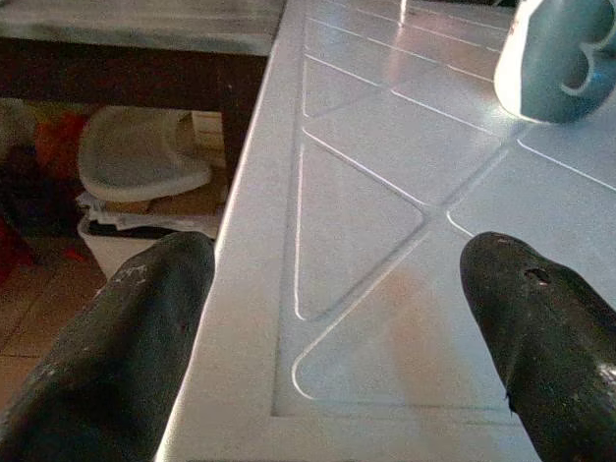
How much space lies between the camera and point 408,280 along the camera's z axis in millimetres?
160

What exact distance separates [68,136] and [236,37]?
0.683m

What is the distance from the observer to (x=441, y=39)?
0.452 metres

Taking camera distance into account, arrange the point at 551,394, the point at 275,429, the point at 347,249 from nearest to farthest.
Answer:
the point at 551,394, the point at 275,429, the point at 347,249

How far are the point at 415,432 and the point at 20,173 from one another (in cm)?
113.7

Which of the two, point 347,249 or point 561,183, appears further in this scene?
point 561,183

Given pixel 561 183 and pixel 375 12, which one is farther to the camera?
pixel 375 12

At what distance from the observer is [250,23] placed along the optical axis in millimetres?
476

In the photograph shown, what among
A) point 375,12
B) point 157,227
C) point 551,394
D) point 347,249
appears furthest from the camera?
point 157,227

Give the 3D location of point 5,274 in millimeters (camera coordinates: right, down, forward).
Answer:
(-699, 101, 929)

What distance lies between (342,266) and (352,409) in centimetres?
6.0

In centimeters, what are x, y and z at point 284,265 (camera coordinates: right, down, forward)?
(-0.9, 1.4, 16.1)

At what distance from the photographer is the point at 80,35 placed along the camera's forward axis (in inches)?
17.51

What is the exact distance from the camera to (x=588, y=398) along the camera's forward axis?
59 mm

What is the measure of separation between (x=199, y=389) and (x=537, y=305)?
0.297 ft

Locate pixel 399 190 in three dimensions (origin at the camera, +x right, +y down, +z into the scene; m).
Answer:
(0.048, -0.022, 0.212)

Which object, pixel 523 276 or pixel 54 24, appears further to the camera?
pixel 54 24

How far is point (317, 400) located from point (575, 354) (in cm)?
7.4

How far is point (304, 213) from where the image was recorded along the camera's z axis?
0.189m

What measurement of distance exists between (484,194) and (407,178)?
0.143 ft

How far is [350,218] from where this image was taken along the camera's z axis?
18.9 centimetres

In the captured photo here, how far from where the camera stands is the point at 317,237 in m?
0.176

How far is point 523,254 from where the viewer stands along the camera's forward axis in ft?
0.277
